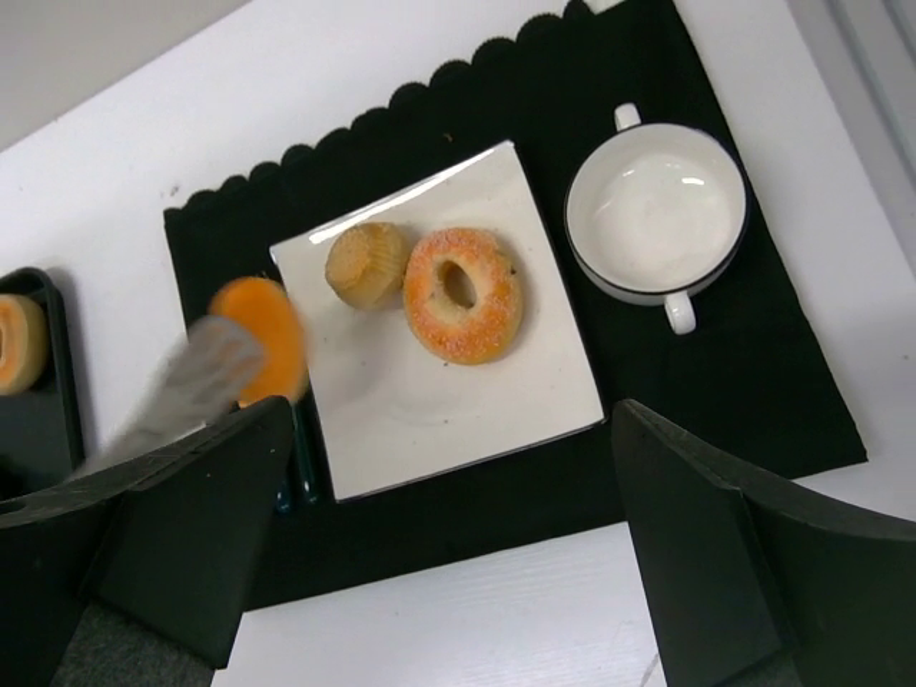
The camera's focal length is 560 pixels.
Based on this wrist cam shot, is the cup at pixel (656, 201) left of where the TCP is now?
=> Nope.
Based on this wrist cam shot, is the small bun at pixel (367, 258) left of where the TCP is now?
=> Yep.
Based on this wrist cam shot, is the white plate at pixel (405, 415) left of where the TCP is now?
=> Yep.
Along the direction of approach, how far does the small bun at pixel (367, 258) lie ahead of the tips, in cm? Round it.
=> 21 centimeters.
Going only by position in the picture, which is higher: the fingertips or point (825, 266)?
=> Point (825, 266).
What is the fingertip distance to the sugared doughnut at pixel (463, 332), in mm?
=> 230 millimeters.
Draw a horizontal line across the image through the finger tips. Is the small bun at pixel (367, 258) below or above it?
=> Above.
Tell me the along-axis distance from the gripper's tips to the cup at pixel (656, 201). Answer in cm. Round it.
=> 23 centimeters.
